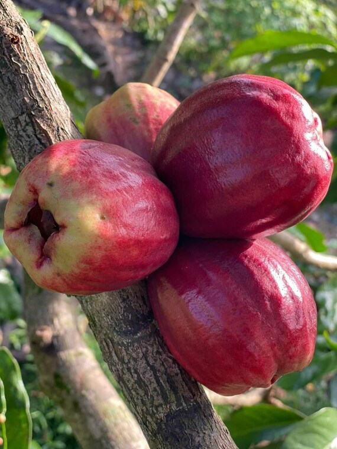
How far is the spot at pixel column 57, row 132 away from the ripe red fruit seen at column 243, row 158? 8.0 cm.
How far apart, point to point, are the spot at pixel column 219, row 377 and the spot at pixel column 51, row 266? 8.3 cm.
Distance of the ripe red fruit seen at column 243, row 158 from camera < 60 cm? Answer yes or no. Yes.
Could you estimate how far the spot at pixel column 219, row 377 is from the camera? 27.8 cm.
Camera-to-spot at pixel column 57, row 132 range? 28.9 cm.
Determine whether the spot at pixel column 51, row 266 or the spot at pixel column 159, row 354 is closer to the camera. The spot at pixel column 51, row 266.
